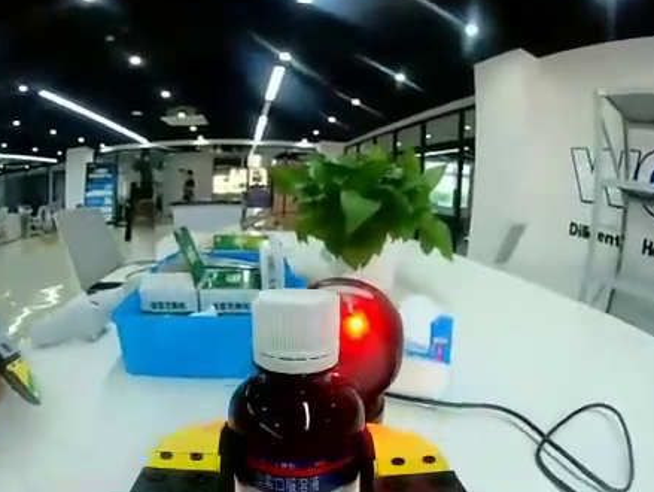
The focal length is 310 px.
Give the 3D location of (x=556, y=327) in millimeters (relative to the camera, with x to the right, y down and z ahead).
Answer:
(453, 144, 482)

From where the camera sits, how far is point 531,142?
222.5 centimetres

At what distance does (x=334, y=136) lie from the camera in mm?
5855

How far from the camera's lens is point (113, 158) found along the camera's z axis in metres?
4.94

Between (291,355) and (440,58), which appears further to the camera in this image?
(440,58)

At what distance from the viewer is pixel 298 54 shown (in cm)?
344.5

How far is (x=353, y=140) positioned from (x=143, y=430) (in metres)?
6.28

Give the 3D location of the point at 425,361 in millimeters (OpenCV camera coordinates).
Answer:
(94, 107, 273)

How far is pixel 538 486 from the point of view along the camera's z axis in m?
0.15

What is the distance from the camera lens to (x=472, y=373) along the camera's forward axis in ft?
1.11

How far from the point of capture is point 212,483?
5.7 centimetres

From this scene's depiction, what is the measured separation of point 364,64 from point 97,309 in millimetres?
4163

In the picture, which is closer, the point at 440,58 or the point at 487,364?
the point at 487,364

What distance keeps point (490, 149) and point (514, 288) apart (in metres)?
2.39

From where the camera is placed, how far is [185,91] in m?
4.32

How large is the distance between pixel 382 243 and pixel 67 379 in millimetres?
534

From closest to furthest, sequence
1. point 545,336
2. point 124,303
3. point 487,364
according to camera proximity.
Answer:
point 124,303
point 487,364
point 545,336

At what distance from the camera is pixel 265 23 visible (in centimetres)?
276.3

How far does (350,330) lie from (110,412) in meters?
0.24

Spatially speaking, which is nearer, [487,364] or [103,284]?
[487,364]

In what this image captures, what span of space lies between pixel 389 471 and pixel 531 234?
9.377ft

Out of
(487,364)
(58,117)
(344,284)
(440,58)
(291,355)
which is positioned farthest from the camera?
(58,117)

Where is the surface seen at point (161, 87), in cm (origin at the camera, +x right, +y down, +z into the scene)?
(-253.3, -258.3, 402.3)
